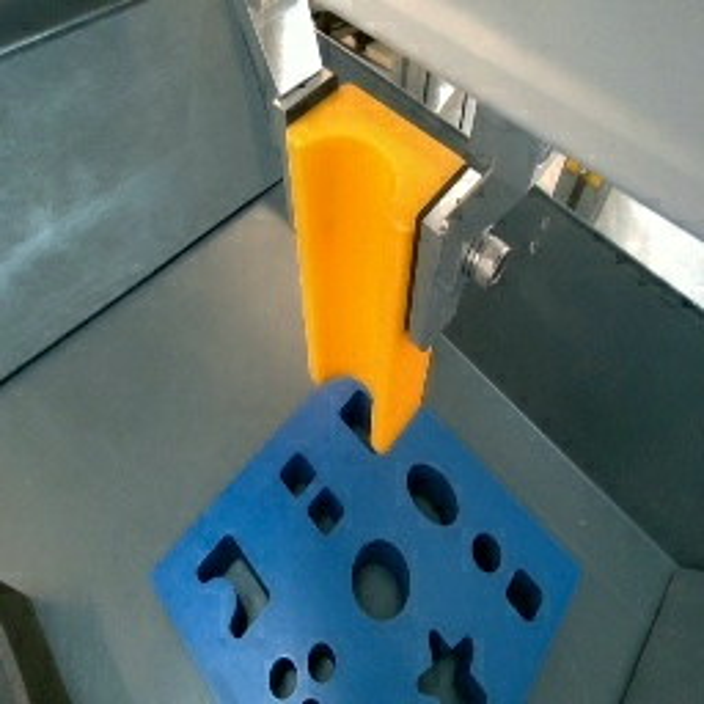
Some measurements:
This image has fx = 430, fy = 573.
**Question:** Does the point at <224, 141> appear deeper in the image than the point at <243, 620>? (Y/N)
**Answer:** Y

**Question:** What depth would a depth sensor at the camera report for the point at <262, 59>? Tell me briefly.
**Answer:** Around 12.2 centimetres.

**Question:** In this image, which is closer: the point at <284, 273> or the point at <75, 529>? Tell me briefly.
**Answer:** The point at <75, 529> is the nearer one.

